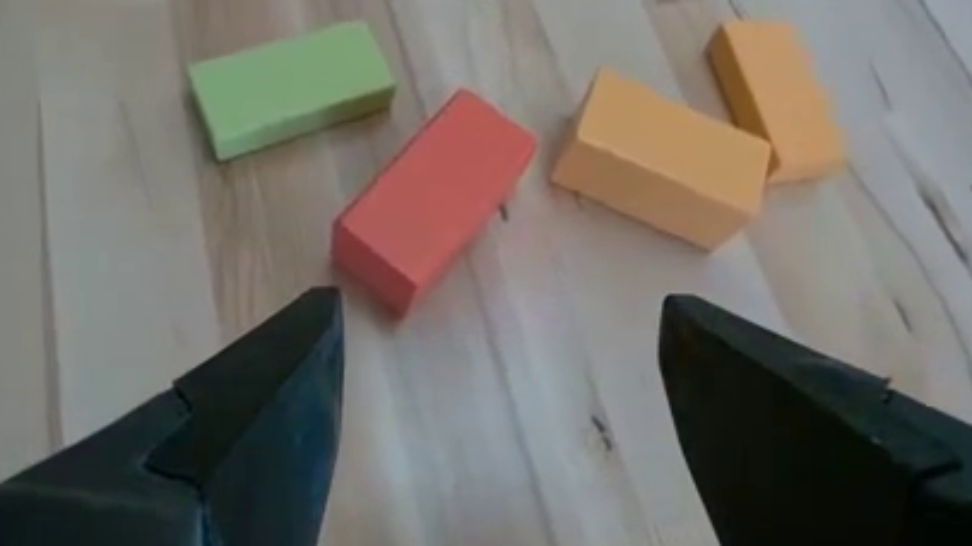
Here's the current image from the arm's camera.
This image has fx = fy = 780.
If a scanner swept across the photo starting from its right edge, which would it reach first, the green bar at x=287, y=87 or the red bar at x=436, y=196? The red bar
With a dark bar growing down from the image's top, would the red bar at x=436, y=196 stay uncovered longer than the green bar at x=287, y=87? Yes
If this photo were flipped vertically, which side would the green bar at x=287, y=87 be on, left or right? Left
